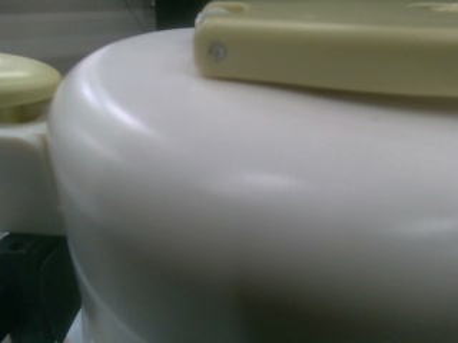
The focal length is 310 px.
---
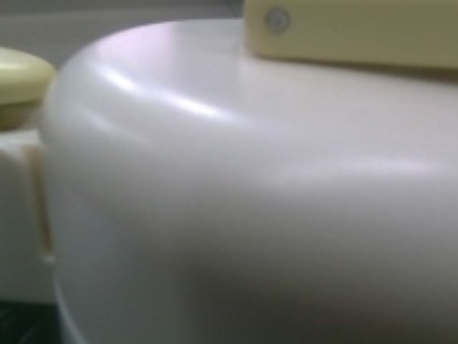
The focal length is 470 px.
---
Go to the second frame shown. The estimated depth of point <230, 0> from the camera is 153 cm.
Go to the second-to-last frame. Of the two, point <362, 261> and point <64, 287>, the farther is point <64, 287>.
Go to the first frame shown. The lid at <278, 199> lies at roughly 4 cm from the camera.
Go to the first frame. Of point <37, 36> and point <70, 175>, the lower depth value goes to point <70, 175>.
